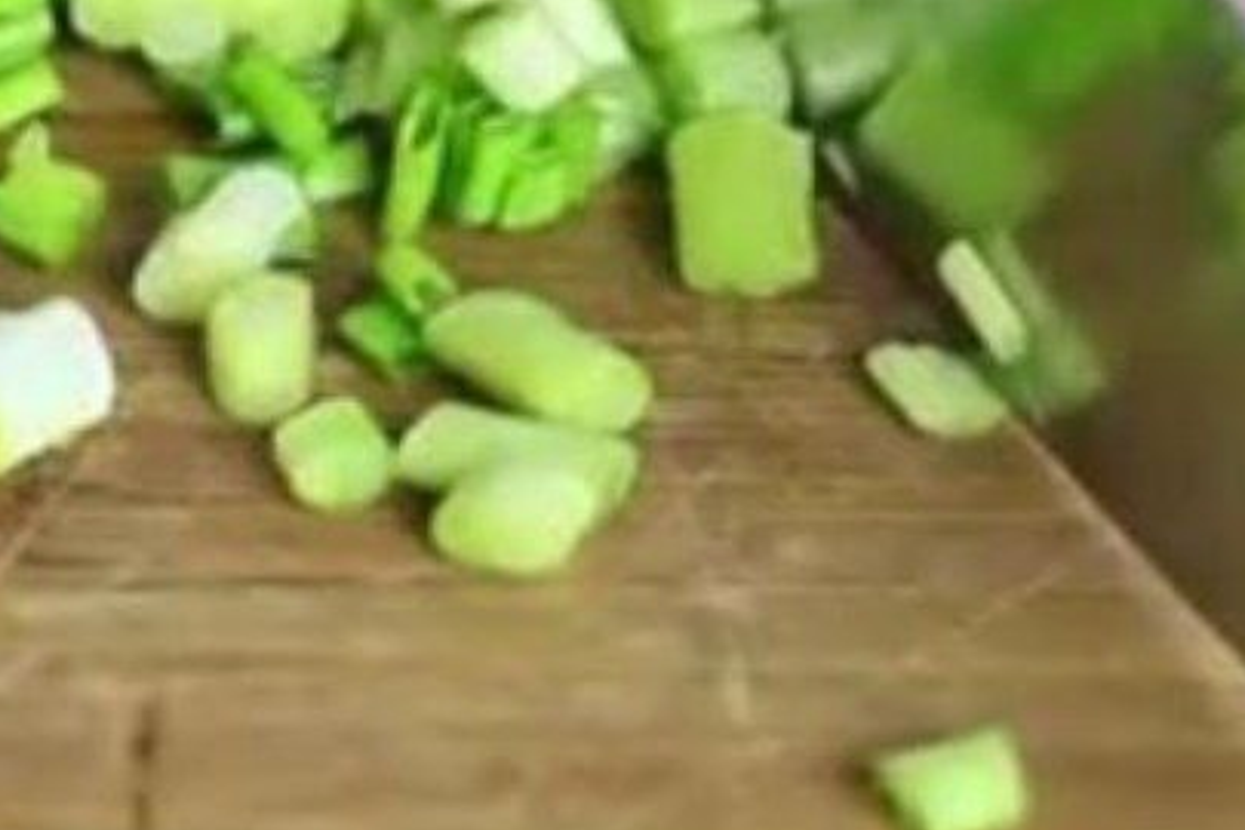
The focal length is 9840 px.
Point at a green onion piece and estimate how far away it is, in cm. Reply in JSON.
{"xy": [511, 438], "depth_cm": 49.0}
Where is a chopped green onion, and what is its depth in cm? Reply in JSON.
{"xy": [539, 361], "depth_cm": 49.2}
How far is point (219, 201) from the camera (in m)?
0.499
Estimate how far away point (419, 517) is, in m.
0.489
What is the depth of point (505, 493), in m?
0.485
